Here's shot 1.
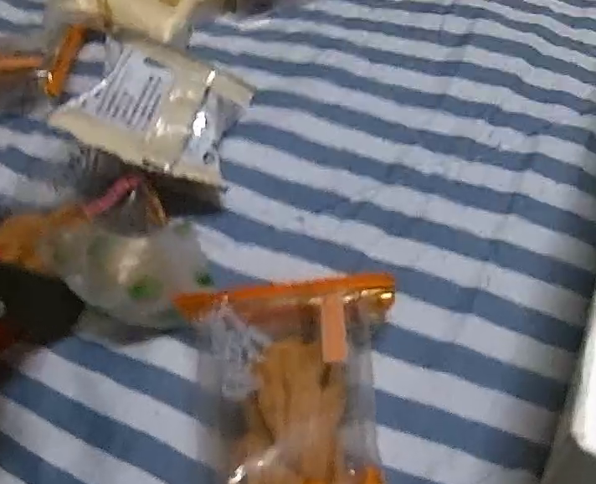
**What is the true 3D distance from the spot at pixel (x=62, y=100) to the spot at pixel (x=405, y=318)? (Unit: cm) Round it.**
19

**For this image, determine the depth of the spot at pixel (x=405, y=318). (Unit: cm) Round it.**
19

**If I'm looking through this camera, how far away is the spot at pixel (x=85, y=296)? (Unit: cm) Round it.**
19

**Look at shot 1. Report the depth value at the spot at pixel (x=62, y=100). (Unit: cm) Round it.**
28

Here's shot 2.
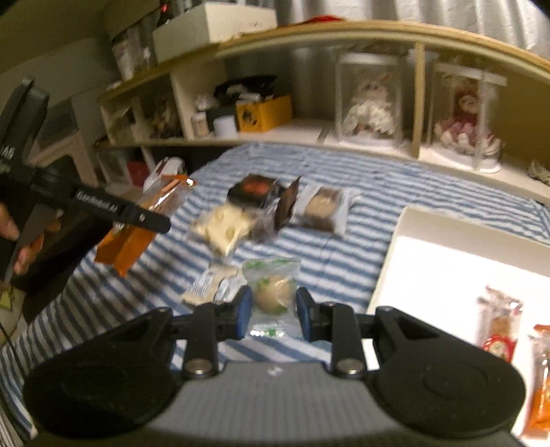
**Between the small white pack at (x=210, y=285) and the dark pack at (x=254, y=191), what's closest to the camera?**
small white pack

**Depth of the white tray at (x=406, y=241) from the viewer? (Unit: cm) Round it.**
34

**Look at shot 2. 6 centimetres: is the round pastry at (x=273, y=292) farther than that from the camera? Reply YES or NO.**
YES

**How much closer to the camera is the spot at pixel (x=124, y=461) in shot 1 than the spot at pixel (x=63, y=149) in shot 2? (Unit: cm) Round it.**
88

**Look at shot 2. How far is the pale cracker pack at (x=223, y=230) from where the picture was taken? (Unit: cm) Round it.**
37

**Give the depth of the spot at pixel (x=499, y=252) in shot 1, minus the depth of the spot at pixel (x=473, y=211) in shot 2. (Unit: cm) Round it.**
-14

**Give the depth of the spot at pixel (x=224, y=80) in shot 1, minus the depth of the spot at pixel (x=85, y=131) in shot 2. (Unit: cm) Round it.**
-118

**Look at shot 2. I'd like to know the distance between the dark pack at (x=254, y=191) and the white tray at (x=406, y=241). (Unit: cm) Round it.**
25

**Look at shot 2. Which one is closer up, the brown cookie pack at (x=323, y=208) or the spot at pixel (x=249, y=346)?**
spot at pixel (x=249, y=346)

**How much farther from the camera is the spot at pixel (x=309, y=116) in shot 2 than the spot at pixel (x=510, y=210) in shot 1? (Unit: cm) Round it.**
63

